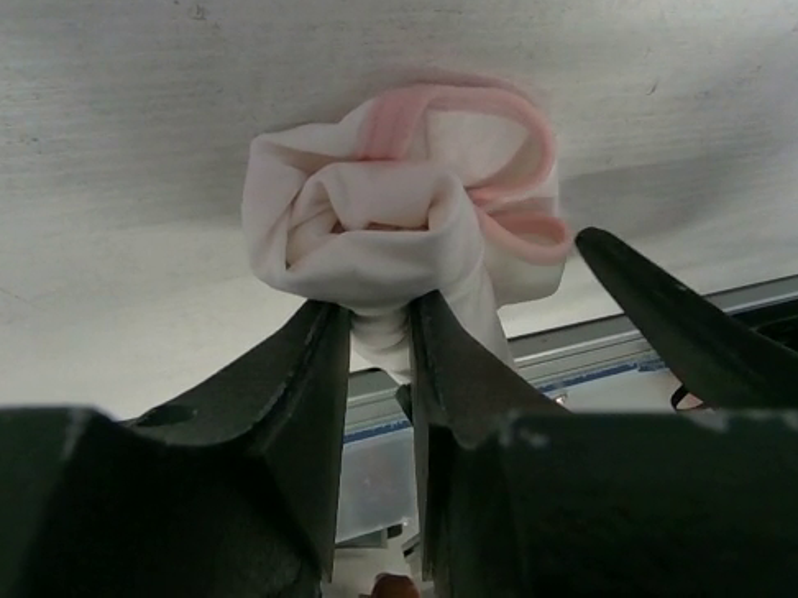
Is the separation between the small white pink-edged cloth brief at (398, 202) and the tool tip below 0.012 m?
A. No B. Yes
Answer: A
